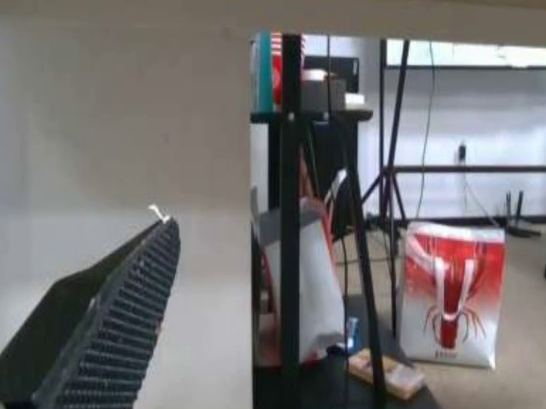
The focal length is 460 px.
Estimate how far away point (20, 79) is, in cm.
72.0
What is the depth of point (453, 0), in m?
0.697
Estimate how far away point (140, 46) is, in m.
0.750
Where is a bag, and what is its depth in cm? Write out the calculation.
Pixel: (452, 264)
Edge pixels: (402, 290), (500, 298)
Size in the image = √((500 − 402)² + (298 − 290)²) = 98 px
Physical size ≈ 28.6 cm
Distance from the camera = focal length × physical size / size in the image = 460 × 28.6 / 98 = 134.2 cm
